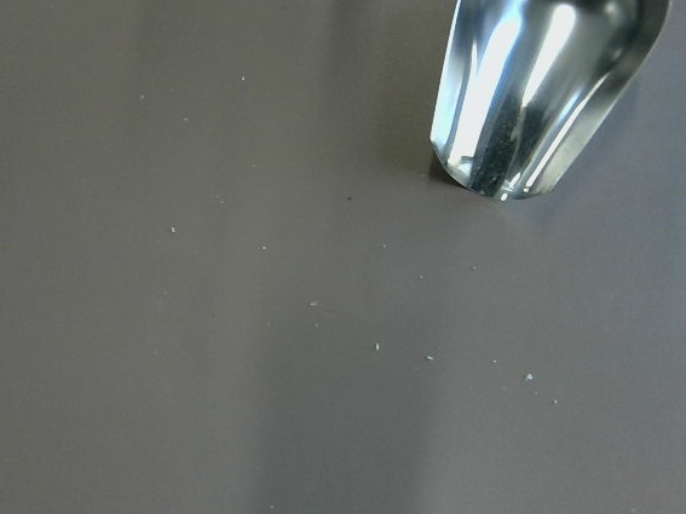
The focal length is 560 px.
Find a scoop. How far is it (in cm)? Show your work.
Location: (552, 53)
Endpoints: (449, 38), (631, 79)
Size in pixels = sqrt((631 - 449)^2 + (79 - 38)^2) = 187 px
Real size ≈ 9.0 cm
Depth = focal length * real size / size in pixels = 560 * 9.0 / 187 = 27.0 cm
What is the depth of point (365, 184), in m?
0.31
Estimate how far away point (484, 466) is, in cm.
29.0
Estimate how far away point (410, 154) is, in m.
0.31
